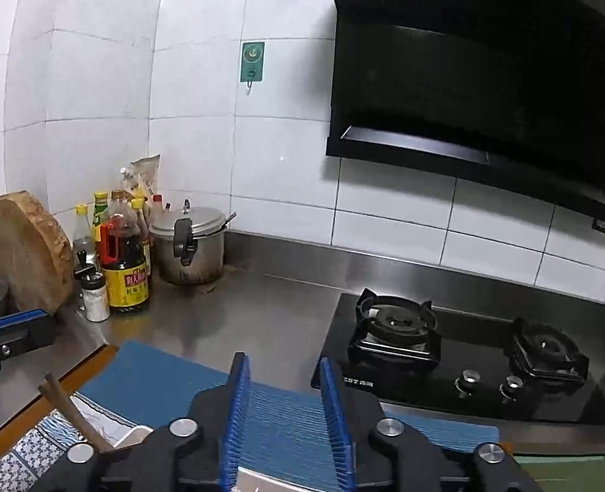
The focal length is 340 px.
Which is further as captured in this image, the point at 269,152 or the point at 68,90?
the point at 269,152

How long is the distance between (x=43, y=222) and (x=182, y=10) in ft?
2.707

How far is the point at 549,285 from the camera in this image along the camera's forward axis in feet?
2.825

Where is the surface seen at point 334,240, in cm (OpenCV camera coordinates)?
(9.4, -1.5, 100.4)

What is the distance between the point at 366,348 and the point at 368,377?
0.294 ft

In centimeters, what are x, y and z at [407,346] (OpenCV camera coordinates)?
(23.1, 21.5, 70.0)

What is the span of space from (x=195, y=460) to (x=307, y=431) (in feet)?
1.433

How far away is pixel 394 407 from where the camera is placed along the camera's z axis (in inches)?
21.27

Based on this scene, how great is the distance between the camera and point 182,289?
2.939 feet

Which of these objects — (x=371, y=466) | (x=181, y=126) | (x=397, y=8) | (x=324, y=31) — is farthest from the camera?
(x=181, y=126)

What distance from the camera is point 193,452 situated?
2.68 inches

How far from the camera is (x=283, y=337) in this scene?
0.731 m

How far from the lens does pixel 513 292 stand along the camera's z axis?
875 mm

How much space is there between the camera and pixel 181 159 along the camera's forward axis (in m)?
1.048

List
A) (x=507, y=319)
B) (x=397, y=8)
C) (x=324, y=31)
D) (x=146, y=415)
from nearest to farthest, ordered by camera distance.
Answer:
(x=146, y=415)
(x=397, y=8)
(x=324, y=31)
(x=507, y=319)

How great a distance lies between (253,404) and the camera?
0.481 m

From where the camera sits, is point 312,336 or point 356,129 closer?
point 312,336

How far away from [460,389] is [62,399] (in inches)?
26.25

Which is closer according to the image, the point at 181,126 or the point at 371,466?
the point at 371,466

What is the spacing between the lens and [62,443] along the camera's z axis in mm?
335

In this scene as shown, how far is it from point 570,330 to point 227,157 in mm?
1239

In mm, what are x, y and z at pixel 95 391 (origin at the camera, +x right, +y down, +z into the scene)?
(-343, 236, 455)

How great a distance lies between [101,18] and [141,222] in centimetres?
63.0
